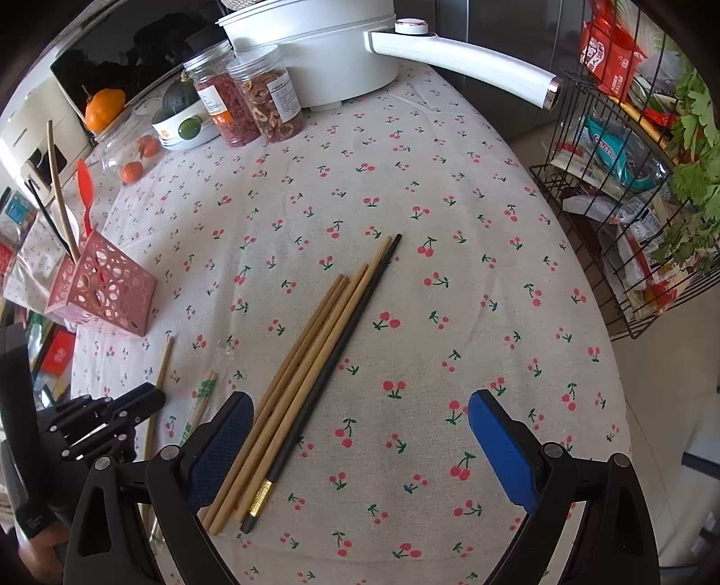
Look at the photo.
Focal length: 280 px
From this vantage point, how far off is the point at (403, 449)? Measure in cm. Approximately 15.3 centimeters.
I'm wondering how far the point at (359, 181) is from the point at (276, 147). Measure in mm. I'd say 129 millimeters.
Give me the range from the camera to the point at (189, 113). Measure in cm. 23.7 centimeters.
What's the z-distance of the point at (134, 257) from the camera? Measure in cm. The depth is 24.8 centimeters.
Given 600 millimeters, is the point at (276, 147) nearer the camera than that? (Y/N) Y.
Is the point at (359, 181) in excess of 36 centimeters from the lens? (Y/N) N.
